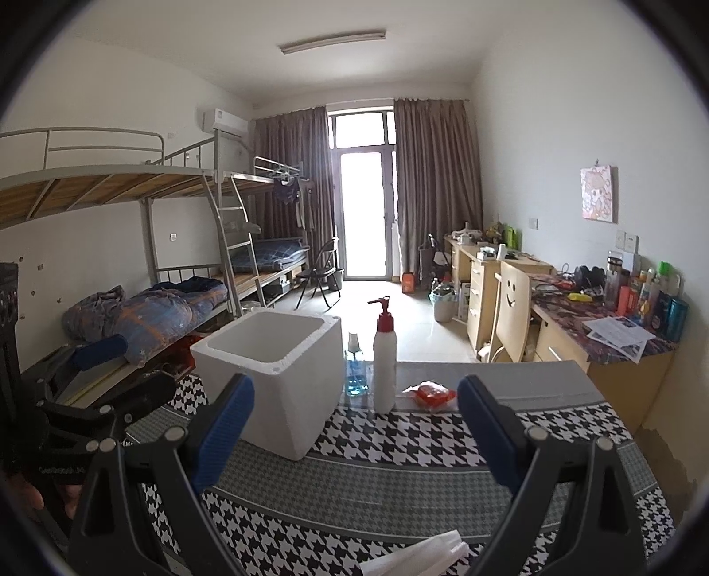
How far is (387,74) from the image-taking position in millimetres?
2743

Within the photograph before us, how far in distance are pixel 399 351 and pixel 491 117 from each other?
9.286ft

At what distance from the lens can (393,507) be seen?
0.26 m

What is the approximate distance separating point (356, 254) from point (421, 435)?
379.7cm

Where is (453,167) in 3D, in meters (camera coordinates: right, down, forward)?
(1.357, -1.873, 3.256)

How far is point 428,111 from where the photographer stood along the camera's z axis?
303.7 cm

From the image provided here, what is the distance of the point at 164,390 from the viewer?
11.5 cm

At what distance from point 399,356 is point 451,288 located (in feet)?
3.18

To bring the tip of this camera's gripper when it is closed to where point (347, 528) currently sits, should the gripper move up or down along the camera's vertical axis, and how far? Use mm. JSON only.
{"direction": "down", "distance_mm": 227}

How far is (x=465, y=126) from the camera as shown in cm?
300.3

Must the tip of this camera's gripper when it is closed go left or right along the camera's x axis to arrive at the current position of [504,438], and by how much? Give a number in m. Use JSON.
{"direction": "right", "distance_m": 0.046}

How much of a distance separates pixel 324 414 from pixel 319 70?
397.2 cm

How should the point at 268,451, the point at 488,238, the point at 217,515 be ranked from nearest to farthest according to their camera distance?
the point at 217,515
the point at 268,451
the point at 488,238

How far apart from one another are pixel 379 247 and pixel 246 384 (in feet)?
13.07

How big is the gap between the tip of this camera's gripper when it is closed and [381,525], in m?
0.25

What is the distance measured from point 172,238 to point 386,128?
3.21m

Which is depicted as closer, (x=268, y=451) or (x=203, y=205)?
(x=268, y=451)

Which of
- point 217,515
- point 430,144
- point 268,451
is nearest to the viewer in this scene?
point 217,515

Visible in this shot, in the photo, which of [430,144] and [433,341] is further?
[430,144]

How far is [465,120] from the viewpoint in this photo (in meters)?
2.97

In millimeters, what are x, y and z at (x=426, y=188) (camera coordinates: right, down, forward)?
(985, -1568, 3403)

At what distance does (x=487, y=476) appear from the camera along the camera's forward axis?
0.929 feet

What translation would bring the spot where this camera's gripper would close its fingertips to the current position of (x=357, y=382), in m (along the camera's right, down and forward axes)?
(0.003, 0.110, 0.356)

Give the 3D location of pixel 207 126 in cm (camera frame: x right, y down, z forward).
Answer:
(-187.1, -223.4, 251.9)

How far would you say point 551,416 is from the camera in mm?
357

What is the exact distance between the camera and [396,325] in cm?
262.6

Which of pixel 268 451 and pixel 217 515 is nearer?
pixel 217 515
